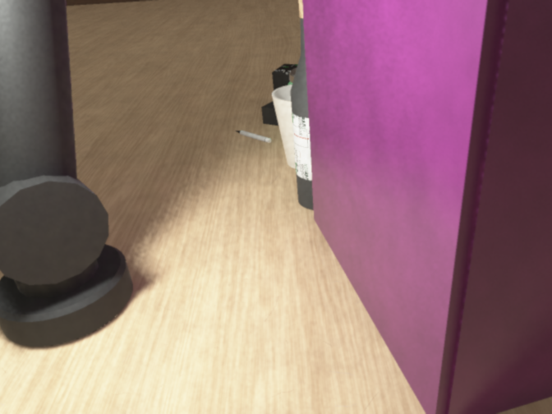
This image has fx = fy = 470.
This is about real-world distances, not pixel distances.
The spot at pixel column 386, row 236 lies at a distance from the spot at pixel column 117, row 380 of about 0.230 m.
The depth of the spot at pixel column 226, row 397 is 0.342 m.
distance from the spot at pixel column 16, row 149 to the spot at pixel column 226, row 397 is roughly 0.233 m
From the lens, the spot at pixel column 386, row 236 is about 0.326 m away.
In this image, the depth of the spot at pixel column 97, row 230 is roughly 0.391 m.
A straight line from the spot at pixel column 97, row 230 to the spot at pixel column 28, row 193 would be 0.060 m long.
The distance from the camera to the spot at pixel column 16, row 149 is 0.351 m.
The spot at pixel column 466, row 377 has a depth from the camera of 0.280 m.
